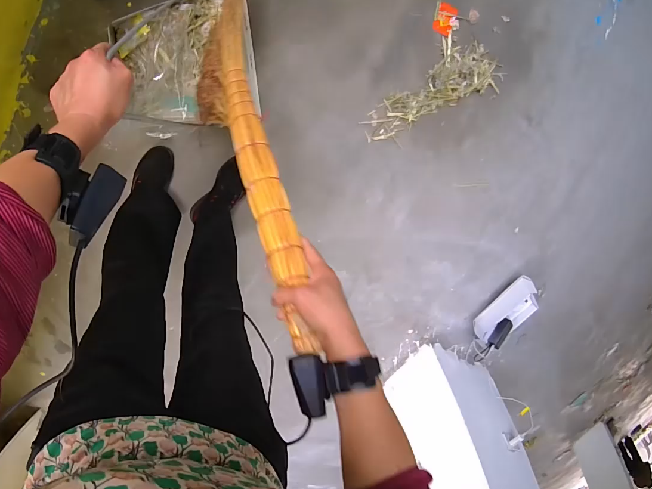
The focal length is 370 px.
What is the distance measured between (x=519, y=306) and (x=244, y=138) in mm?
1361

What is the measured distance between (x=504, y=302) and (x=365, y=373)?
4.012ft

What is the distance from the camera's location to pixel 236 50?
20.72 inches

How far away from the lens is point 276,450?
441 mm

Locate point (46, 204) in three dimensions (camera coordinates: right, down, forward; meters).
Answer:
(-0.188, -0.035, 0.198)

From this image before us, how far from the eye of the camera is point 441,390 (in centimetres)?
116.9

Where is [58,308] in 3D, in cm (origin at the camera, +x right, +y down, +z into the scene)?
(-87.8, 19.4, 96.9)

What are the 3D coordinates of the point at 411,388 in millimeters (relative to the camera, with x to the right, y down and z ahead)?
(339, 520, 1279)

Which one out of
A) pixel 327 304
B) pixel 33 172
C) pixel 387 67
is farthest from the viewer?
pixel 387 67

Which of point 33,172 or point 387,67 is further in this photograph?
point 387,67

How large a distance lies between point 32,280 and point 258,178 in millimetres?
330

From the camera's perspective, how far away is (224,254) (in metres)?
0.779

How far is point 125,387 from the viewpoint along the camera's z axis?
382mm

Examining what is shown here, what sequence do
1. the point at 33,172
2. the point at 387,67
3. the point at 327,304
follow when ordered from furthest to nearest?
the point at 387,67 → the point at 327,304 → the point at 33,172

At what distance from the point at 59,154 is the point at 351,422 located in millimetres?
366

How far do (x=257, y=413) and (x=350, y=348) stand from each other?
0.236 m

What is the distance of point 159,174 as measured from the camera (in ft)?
2.620

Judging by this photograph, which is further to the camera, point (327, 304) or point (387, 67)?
point (387, 67)

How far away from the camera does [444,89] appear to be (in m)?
0.885

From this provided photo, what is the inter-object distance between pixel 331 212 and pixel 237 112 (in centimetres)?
56.6

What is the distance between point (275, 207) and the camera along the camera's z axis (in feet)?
1.484

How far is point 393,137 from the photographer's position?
94.2cm
